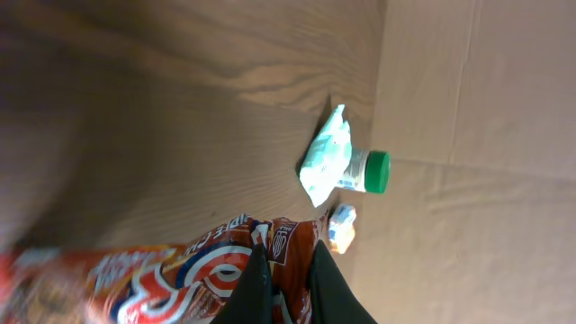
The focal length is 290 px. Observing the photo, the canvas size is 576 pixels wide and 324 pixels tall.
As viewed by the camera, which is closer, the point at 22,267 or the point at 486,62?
the point at 22,267

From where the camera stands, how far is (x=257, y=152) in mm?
295

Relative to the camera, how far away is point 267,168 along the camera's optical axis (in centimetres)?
31.5

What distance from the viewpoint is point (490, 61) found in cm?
55.8

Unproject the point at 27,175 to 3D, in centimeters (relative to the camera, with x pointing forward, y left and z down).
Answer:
(13.5, 12.1, 0.7)

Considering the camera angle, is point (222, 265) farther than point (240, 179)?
No

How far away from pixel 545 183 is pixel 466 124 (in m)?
0.167

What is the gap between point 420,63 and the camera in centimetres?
62.0

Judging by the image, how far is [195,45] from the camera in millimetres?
210

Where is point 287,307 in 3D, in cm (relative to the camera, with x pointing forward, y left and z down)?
(7.7, -0.1, 3.9)

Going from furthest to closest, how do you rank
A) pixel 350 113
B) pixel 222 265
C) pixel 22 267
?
1. pixel 350 113
2. pixel 22 267
3. pixel 222 265

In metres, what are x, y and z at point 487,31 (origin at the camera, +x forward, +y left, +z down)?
(0.559, -0.391, -0.251)

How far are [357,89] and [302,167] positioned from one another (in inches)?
9.98

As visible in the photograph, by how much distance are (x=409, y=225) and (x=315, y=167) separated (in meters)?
0.377

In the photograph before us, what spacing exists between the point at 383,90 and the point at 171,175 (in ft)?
1.877

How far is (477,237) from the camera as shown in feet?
1.897

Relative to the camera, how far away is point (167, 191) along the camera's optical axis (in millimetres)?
206

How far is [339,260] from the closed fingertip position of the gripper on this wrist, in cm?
52.9

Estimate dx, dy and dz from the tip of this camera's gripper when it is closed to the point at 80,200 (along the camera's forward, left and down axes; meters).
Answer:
(0.062, 0.111, -0.013)

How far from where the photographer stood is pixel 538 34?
52.1cm

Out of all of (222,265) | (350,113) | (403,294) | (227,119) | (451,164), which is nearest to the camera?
(222,265)

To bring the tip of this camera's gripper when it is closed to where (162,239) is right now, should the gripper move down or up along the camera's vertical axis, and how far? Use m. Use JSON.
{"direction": "down", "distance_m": 0.021}

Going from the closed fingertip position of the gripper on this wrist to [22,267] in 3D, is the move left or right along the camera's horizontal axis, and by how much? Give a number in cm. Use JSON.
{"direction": "left", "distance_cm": 12.2}

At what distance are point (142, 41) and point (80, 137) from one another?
6.7cm

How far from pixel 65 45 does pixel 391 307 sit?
0.744 m

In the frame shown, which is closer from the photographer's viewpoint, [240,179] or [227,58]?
[227,58]

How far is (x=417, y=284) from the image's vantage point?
0.636 m
